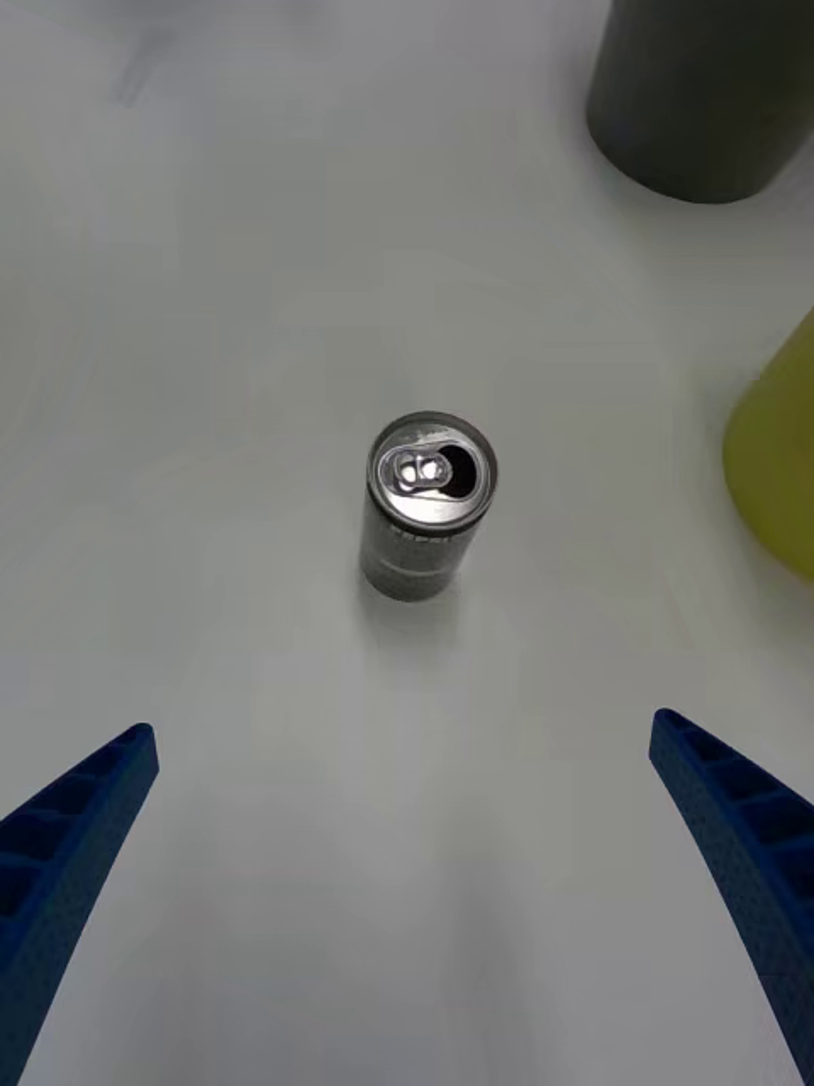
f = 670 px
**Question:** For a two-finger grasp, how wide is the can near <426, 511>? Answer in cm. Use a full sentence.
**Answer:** To grasp the can near <426, 511>, the gripper must open about 4.7 cm.

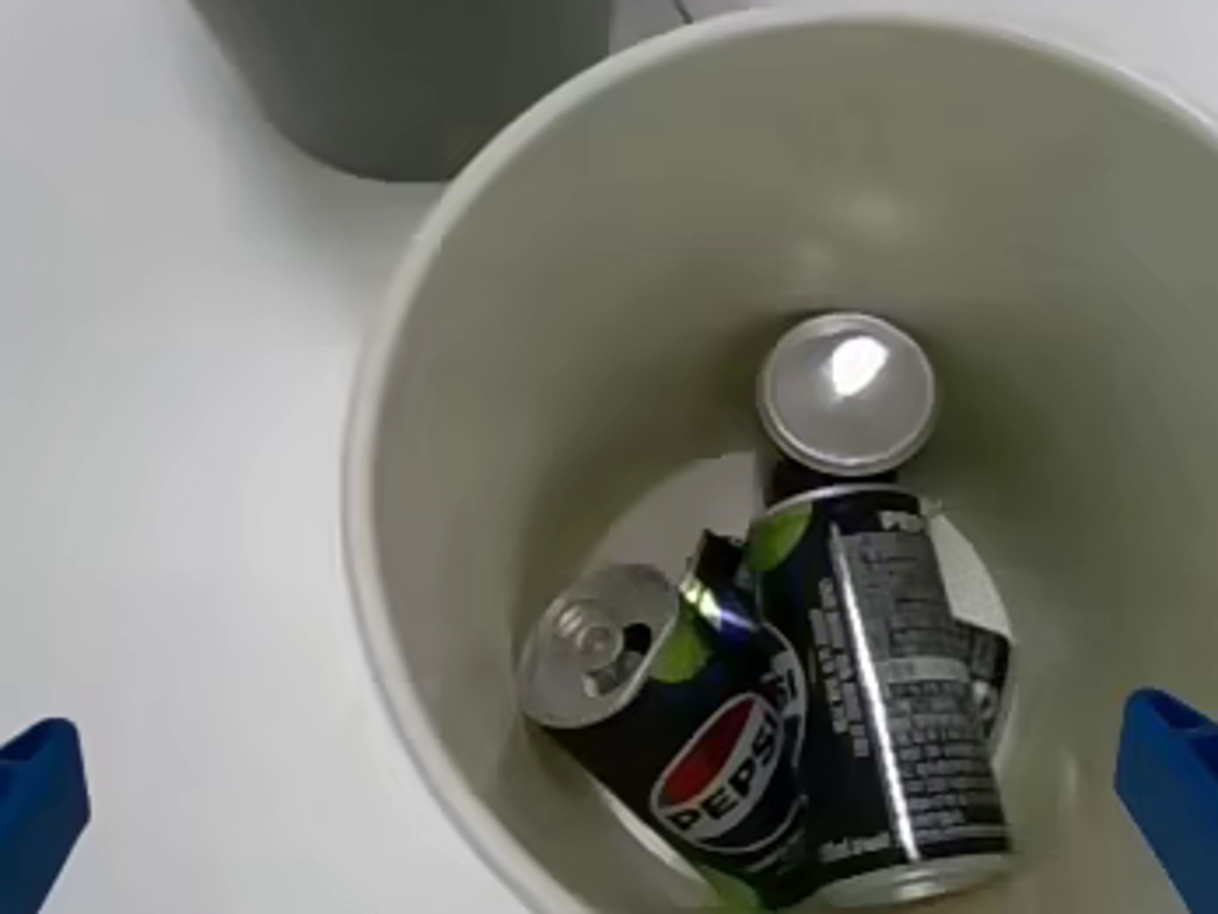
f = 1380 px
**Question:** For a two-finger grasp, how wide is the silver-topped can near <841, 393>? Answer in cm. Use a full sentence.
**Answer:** To grasp the silver-topped can near <841, 393>, the gripper must open about 5.0 cm.

